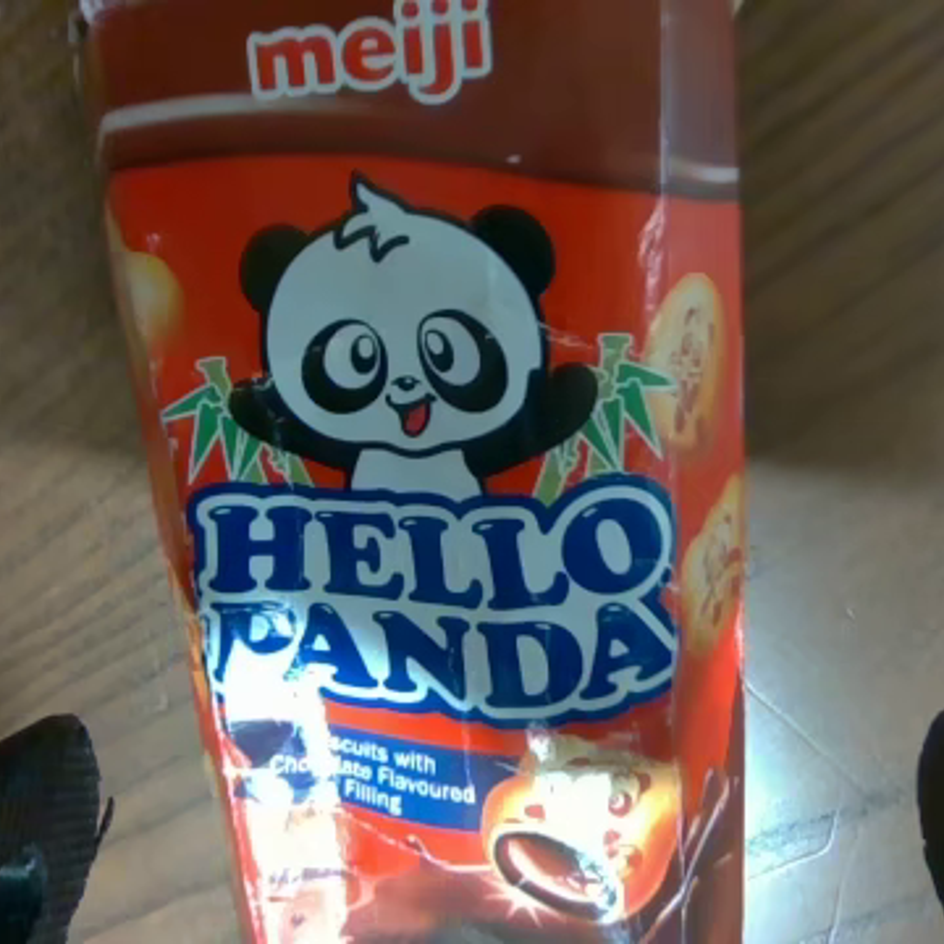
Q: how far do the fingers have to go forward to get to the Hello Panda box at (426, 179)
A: About 13 mm, forward only.
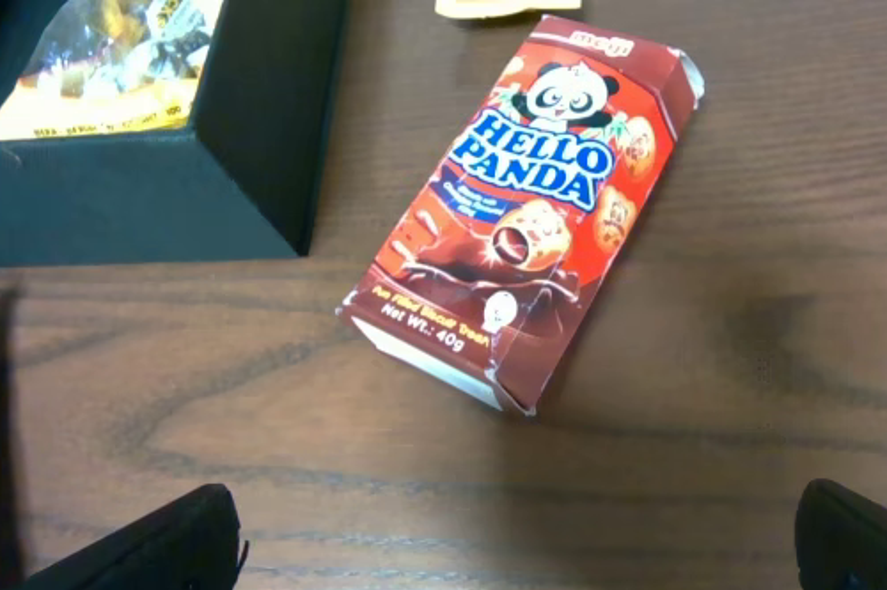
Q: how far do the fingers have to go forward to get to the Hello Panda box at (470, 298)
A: About 92 mm, forward only.
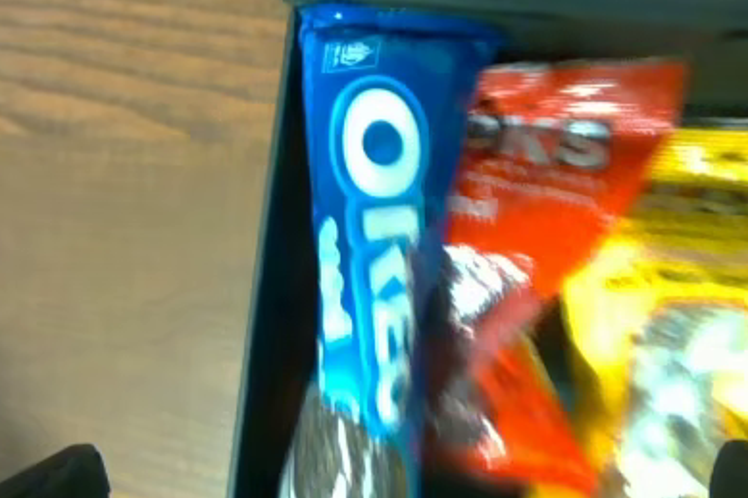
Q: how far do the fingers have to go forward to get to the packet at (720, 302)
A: About 95 mm, forward only.
